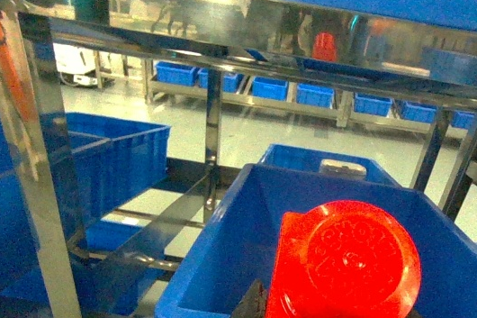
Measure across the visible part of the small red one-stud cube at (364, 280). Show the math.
Actual size: about 3.1 cm
Endpoints: (275, 265), (418, 290)
Size in pixels = sqrt((418 - 275)^2 + (290 - 265)^2) = 145 px
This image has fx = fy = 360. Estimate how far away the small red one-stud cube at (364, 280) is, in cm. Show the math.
Distance from the camera = focal length * actual size / size in pixels = 360 * 3.1 / 145 = 7.7 cm
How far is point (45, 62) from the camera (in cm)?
32.4
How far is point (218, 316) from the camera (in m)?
0.277
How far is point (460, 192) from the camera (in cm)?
108.2
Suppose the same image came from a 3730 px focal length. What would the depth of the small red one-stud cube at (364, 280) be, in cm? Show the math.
Distance from the camera = focal length * actual size / size in pixels = 3730 * 3.1 / 145 = 79.7 cm
